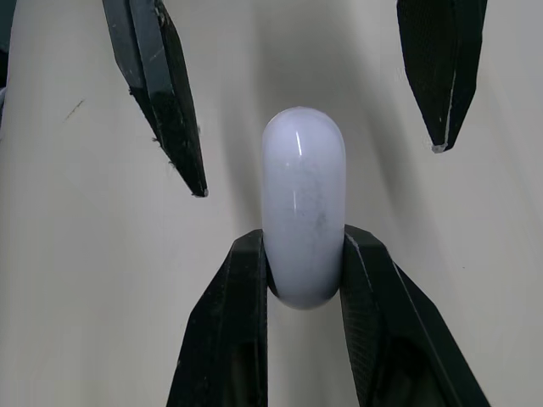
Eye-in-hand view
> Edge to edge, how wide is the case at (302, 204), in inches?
0.8 inches
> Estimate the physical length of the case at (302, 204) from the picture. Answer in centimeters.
4.9 centimeters
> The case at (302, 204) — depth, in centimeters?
7.5 centimeters
